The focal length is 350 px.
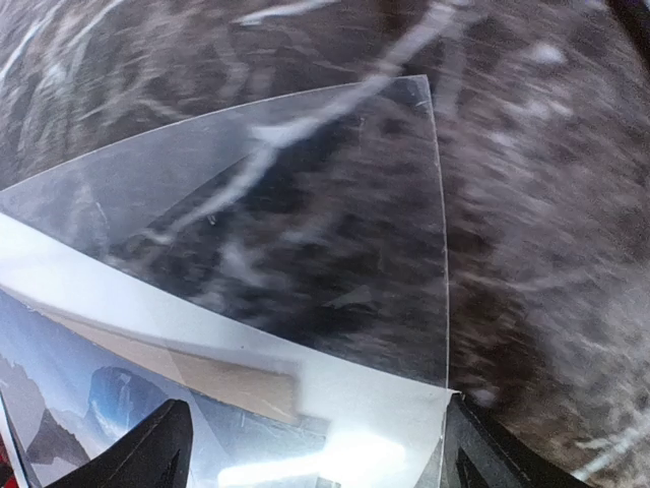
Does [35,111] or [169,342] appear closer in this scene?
[169,342]

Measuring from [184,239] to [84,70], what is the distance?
0.105 m

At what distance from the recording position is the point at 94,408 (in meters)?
0.145

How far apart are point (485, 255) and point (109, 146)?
145 mm

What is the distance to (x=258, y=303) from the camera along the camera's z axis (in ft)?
0.360

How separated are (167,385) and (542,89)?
0.168 metres

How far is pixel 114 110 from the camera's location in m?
0.122

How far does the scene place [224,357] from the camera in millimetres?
114

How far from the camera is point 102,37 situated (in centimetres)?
12.3

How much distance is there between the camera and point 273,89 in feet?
0.334

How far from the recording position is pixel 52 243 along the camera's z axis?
0.458 feet

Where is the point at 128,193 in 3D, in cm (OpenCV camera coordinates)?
(-7.3, -2.0, 12.2)

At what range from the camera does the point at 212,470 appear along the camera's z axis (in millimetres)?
124

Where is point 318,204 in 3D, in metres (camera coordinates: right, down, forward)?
(0.001, -0.012, 0.101)

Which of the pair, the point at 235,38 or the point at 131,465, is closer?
the point at 131,465

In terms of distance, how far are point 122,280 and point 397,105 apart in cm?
11.9

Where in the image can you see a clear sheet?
(335,234)
